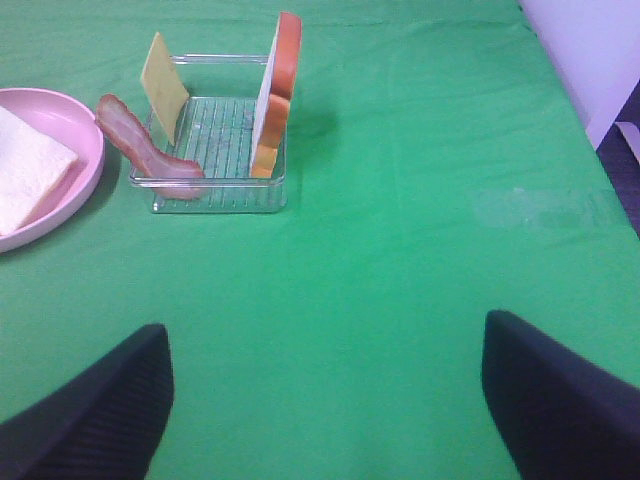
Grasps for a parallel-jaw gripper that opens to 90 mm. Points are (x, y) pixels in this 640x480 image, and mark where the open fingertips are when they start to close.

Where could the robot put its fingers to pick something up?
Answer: [[145, 108], [175, 55]]

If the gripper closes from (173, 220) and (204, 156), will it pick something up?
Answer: Yes

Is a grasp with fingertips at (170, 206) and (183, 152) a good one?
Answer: Yes

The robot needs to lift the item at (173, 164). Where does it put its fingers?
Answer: [[153, 204], [200, 154]]

